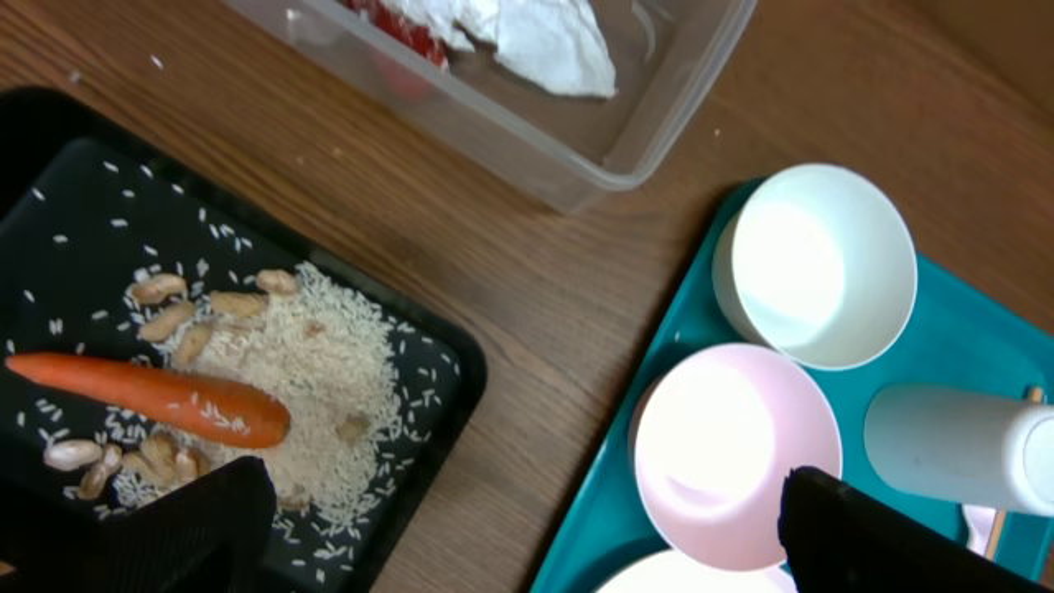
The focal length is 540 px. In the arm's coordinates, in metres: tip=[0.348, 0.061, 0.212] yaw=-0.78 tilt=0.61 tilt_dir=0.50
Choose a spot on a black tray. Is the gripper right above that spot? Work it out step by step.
Black tray: pixel (63, 140)
Spot straight below the gripper: (453, 402)
Offset right in the image ≈ -0.211 m
Offset up in the image ≈ 0.138 m
Image right, in the arm's axes = (cos(yaw), sin(yaw)) = (cos(-0.78), sin(-0.78)) = (0.711, -0.703)
Image up, in the arm's axes = (-sin(yaw), cos(yaw)) = (0.703, 0.711)
Move = offset right * image right + offset up * image up = -0.211 * (0.711, -0.703) + 0.138 * (0.703, 0.711) = (-0.053, 0.246) m
Goal = tip + move = (0.348, 0.061) + (-0.053, 0.246) = (0.295, 0.307) m
Distance to move = sqrt((-0.053)^2 + 0.246^2) = 0.252 m
Lined up (within 0.02 m)? 0.252 >= 0.02, so no
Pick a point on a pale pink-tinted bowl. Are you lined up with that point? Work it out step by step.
Pale pink-tinted bowl: pixel (712, 513)
Spot straight below the gripper: (453, 402)
Offset right in the image ≈ 0.157 m
Offset up in the image ≈ -0.067 m
Image right, in the arm's axes = (cos(yaw), sin(yaw)) = (cos(-0.78), sin(-0.78)) = (0.711, -0.703)
Image up, in the arm's axes = (-sin(yaw), cos(yaw)) = (0.703, 0.711)
Move = offset right * image right + offset up * image up = 0.157 * (0.711, -0.703) + (-0.067) * (0.703, 0.711) = (0.065, -0.158) m
Goal = tip + move = (0.348, 0.061) + (0.065, -0.158) = (0.413, -0.097) m
Distance to move = sqrt(0.065^2 + (-0.158)^2) = 0.171 m
Lined up (within 0.02 m)? 0.171 >= 0.02, so no
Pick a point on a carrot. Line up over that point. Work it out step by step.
Carrot: pixel (209, 406)
Spot straight below the gripper: (453, 402)
Offset right in the image ≈ -0.122 m
Offset up in the image ≈ -0.001 m
Image right, in the arm's axes = (cos(yaw), sin(yaw)) = (cos(-0.78), sin(-0.78)) = (0.711, -0.703)
Image up, in the arm's axes = (-sin(yaw), cos(yaw)) = (0.703, 0.711)
Move = offset right * image right + offset up * image up = -0.122 * (0.711, -0.703) + (-0.001) * (0.703, 0.711) = (-0.087, 0.085) m
Goal = tip + move = (0.348, 0.061) + (-0.087, 0.085) = (0.261, 0.146) m
Distance to move = sqrt((-0.087)^2 + 0.085^2) = 0.122 m
Lined up already (within 0.02 m)? 0.122 >= 0.02, so no
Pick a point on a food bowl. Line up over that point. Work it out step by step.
Food bowl: pixel (814, 256)
Spot straight below the gripper: (453, 402)
Offset right in the image ≈ 0.236 m
Offset up in the image ≈ 0.094 m
Image right, in the arm's axes = (cos(yaw), sin(yaw)) = (cos(-0.78), sin(-0.78)) = (0.711, -0.703)
Image up, in the arm's axes = (-sin(yaw), cos(yaw)) = (0.703, 0.711)
Move = offset right * image right + offset up * image up = 0.236 * (0.711, -0.703) + 0.094 * (0.703, 0.711) = (0.234, -0.099) m
Goal = tip + move = (0.348, 0.061) + (0.234, -0.099) = (0.582, -0.038) m
Distance to move = sqrt(0.234^2 + (-0.099)^2) = 0.254 m
Lined up already (within 0.02 m)? 0.254 >= 0.02, so no
